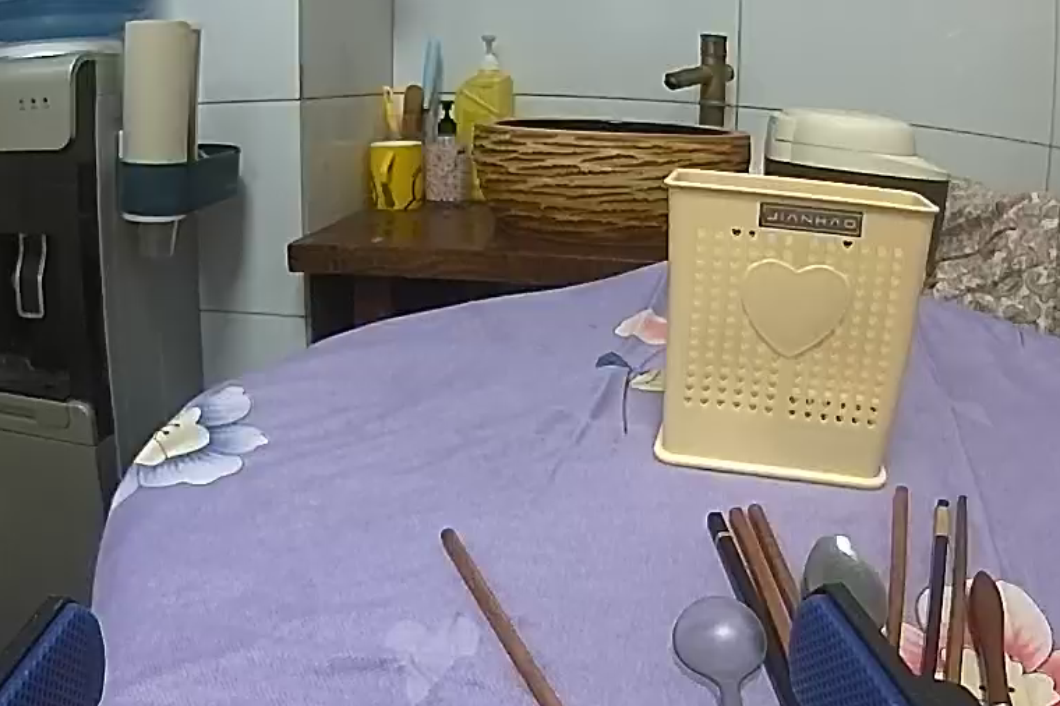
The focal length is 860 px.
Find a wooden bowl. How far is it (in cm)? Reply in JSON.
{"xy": [564, 175], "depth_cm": 101.0}
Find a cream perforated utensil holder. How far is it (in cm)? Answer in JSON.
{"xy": [795, 282], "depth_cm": 40.2}
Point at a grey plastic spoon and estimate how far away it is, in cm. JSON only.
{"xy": [718, 641], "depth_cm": 29.2}
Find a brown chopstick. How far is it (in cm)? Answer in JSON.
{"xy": [540, 685], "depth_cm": 28.4}
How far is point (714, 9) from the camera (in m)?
1.280
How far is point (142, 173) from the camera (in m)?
0.919
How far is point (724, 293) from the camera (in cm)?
41.8
